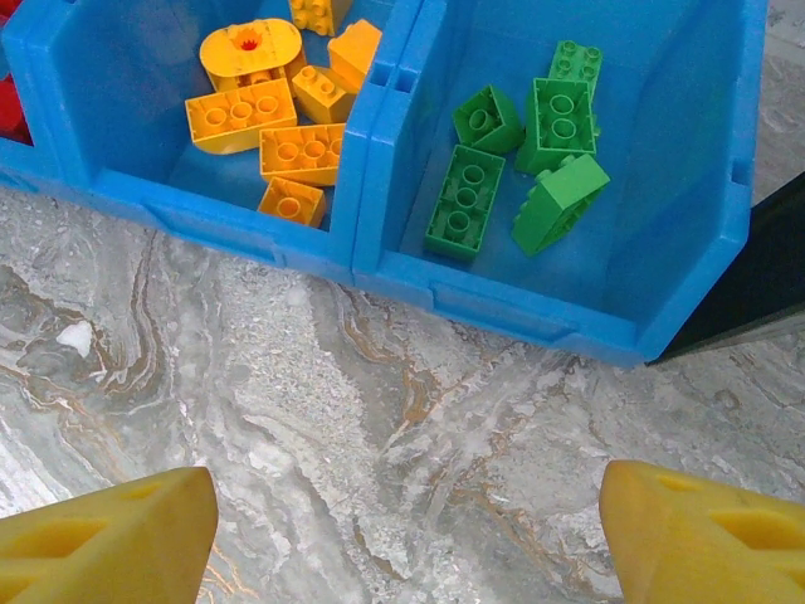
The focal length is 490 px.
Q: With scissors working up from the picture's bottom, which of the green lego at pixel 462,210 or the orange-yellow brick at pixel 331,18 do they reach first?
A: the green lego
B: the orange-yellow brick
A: A
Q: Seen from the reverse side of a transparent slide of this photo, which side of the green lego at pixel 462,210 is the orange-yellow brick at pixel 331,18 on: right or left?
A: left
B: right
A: B
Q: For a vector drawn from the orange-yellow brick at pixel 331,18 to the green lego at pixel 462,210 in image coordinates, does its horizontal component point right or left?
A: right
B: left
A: A
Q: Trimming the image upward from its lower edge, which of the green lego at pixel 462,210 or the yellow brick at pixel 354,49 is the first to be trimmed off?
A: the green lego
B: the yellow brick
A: A
